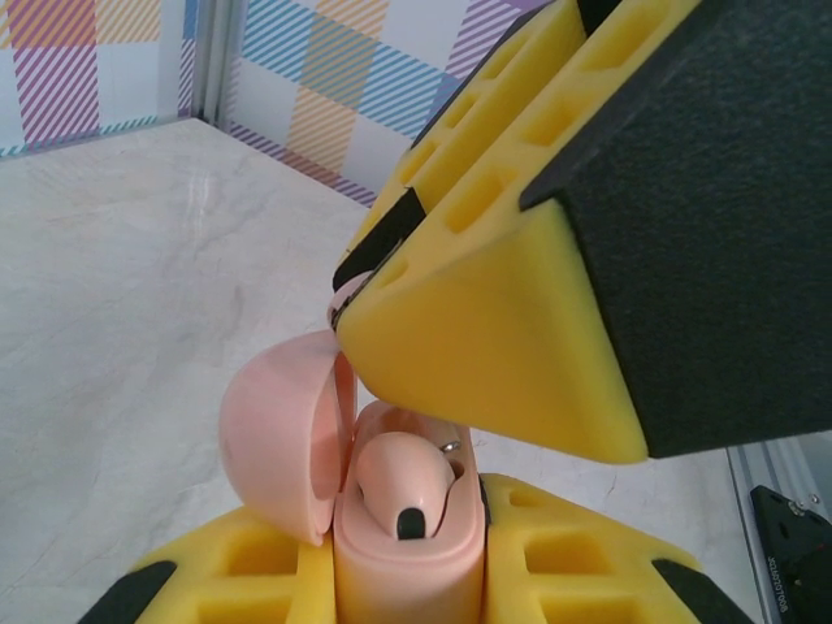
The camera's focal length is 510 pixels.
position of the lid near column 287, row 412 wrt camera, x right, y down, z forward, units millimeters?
-15, 12, 63

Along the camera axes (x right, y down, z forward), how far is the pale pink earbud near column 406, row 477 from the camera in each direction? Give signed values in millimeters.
0, 20, 64

